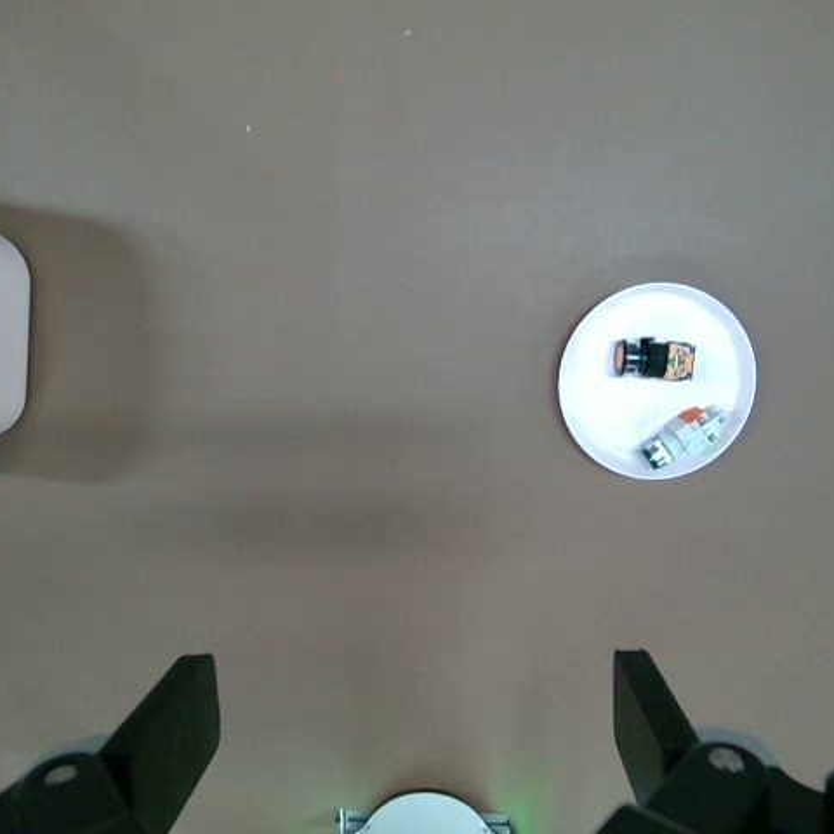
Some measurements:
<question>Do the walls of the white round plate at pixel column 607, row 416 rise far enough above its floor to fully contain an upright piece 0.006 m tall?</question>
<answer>yep</answer>
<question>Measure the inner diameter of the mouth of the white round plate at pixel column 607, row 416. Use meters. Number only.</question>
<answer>0.173</answer>
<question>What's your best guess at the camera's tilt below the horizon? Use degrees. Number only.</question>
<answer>80</answer>
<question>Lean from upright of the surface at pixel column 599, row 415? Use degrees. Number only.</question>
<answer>87</answer>
